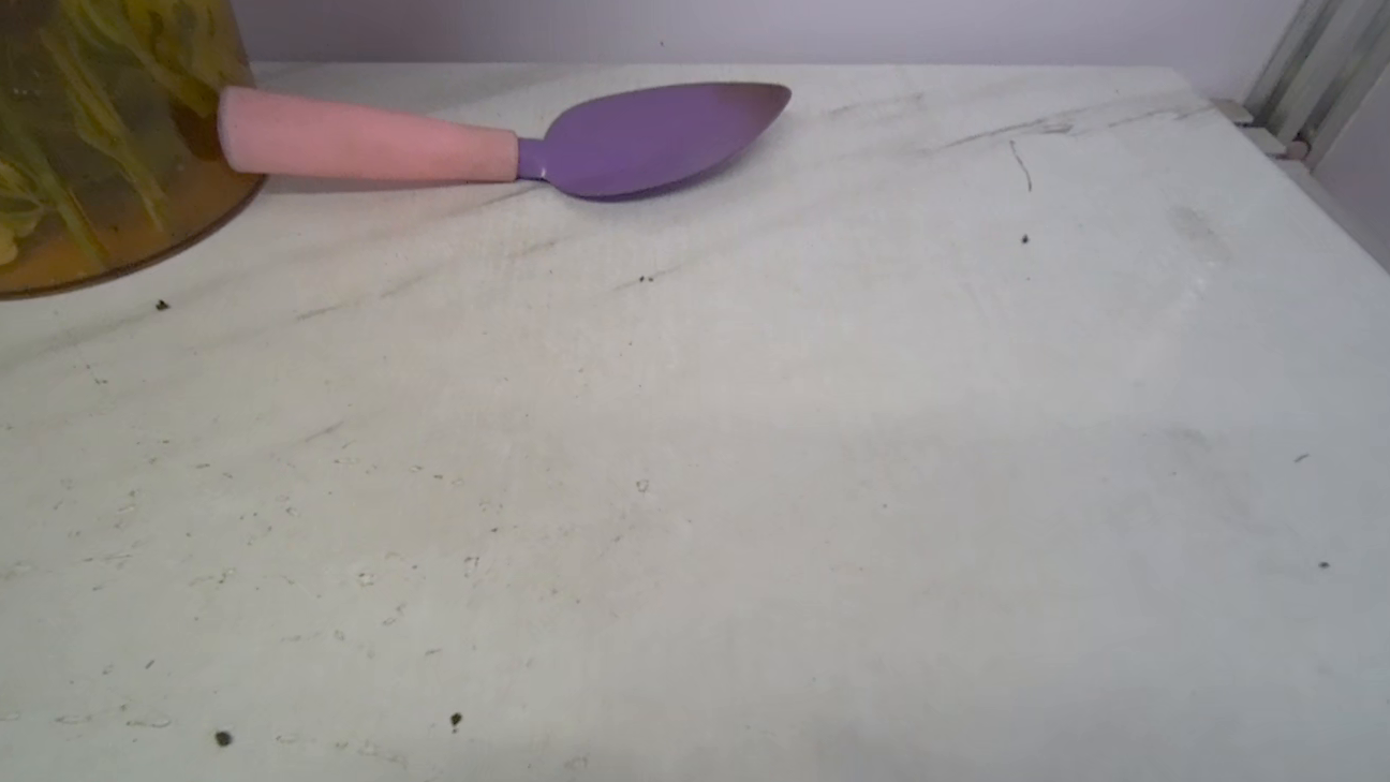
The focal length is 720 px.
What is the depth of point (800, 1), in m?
0.343
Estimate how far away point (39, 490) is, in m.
0.191
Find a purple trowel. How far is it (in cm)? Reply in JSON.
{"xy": [635, 142], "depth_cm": 28.6}
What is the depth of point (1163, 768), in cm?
15.1
